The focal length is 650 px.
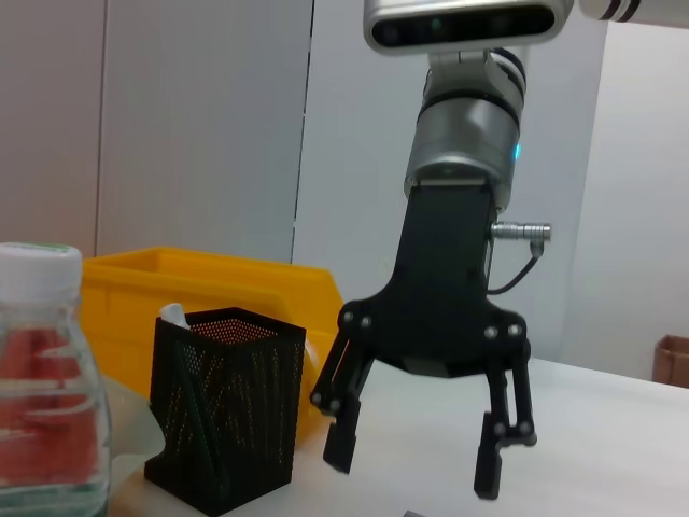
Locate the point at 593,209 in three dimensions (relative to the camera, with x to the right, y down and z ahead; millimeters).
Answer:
(997, -203, 2570)

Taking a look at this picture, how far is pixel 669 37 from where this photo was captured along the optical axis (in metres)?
2.307

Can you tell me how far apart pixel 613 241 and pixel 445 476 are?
232.4 cm

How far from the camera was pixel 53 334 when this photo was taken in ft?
0.768

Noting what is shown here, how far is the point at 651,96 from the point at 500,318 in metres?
2.395

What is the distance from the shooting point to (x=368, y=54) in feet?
3.037

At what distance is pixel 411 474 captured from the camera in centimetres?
48.6

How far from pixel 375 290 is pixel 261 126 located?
0.288 meters

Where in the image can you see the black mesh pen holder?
(221, 410)

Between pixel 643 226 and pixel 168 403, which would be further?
pixel 643 226

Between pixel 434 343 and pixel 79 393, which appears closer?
pixel 79 393

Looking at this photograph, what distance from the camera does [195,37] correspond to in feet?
2.355

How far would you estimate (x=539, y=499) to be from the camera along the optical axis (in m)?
0.468

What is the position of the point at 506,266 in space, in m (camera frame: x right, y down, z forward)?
(0.231, 0.007, 0.896)

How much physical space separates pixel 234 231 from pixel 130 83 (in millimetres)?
255

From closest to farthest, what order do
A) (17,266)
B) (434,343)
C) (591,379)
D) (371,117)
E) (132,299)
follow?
(17,266), (434,343), (132,299), (591,379), (371,117)

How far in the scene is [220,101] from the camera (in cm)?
77.6

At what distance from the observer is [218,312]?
0.465 metres
